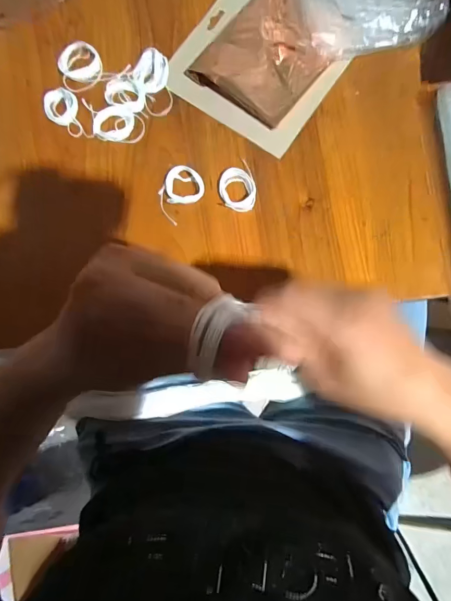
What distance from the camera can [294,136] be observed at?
1.263ft

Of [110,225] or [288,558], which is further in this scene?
[110,225]

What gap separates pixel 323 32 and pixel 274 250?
0.234 meters

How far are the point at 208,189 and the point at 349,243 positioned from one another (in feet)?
0.504

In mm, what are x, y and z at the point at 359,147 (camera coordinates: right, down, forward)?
(136, -156, 376)

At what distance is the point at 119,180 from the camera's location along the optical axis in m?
0.389

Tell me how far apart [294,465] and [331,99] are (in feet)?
1.287

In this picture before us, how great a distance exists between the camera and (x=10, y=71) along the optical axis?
0.404m

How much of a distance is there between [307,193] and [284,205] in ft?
0.084

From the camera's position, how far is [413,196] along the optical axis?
14.35 inches

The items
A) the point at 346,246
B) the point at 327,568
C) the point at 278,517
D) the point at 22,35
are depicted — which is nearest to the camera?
the point at 327,568

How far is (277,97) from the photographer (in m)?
0.383

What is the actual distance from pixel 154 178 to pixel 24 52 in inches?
8.20

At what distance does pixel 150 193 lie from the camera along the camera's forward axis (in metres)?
0.382

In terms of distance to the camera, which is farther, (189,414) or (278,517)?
(189,414)

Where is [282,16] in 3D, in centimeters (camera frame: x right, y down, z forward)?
(6.0, -30.0, 39.3)

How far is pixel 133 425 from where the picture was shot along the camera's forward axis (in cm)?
43.3

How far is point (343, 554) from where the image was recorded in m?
0.258

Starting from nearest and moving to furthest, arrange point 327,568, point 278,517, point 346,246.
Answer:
1. point 327,568
2. point 278,517
3. point 346,246

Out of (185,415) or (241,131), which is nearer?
(241,131)

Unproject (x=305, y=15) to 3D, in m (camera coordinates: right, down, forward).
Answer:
(0.083, -0.296, 0.387)

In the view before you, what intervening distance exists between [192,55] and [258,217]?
194mm

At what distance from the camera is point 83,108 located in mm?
400
